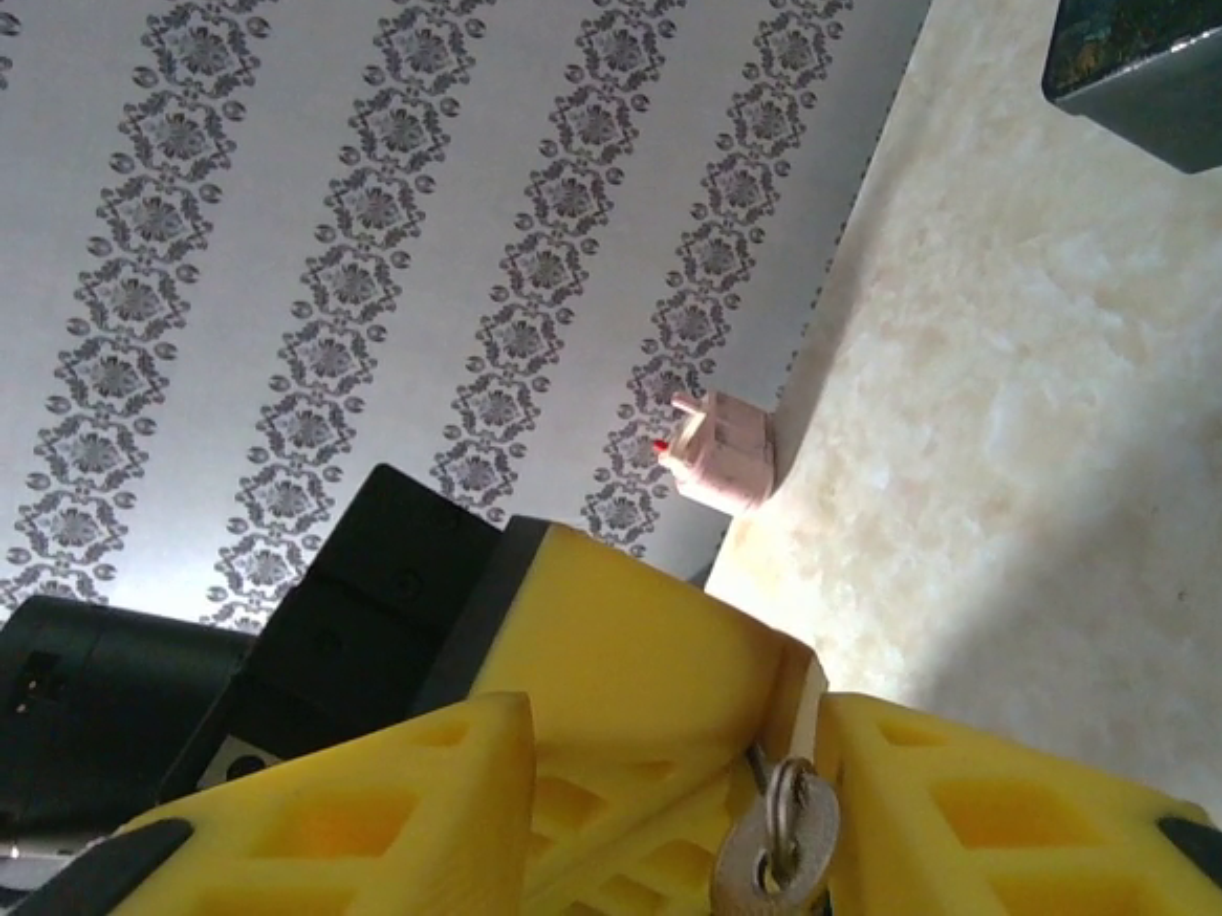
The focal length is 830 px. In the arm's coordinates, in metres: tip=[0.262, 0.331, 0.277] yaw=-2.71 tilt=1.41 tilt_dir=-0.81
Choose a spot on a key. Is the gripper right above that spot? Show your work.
Key: pixel (776, 864)
Going straight down, the gripper lands at: (676, 733)
Error right in the image ~ 0.010 m
Error up in the image ~ -0.016 m
Image right, in the arm's axes = (cos(yaw), sin(yaw)) = (cos(-2.71), sin(-2.71)) = (-0.908, -0.418)
Image up, in the arm's axes = (-sin(yaw), cos(yaw)) = (0.418, -0.908)
Move = error right * image right + error up * image up = 0.010 * (-0.908, -0.418) + (-0.016) * (0.418, -0.908) = (-0.016, 0.010) m
Target = tip + move = (0.262, 0.331) + (-0.016, 0.010) = (0.246, 0.341) m
Distance to move = sqrt((-0.016)**2 + 0.010**2) = 0.019 m
Lined up (within 0.02 m)? 0.019 < 0.02, so yes
